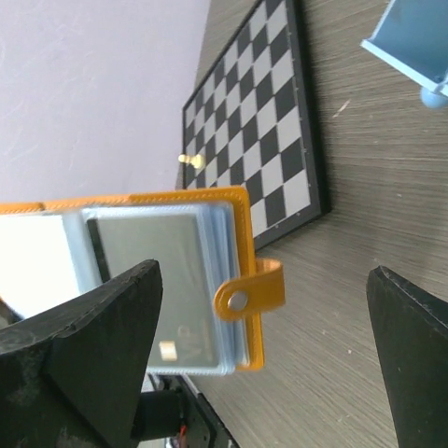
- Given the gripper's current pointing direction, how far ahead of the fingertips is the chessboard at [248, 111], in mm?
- 332 mm from the fingertips.
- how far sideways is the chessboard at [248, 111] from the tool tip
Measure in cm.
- Something like 2.6 cm to the left.
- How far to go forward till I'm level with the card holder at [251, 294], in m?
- Roughly 0.016 m.
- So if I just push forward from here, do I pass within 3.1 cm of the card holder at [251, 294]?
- nope
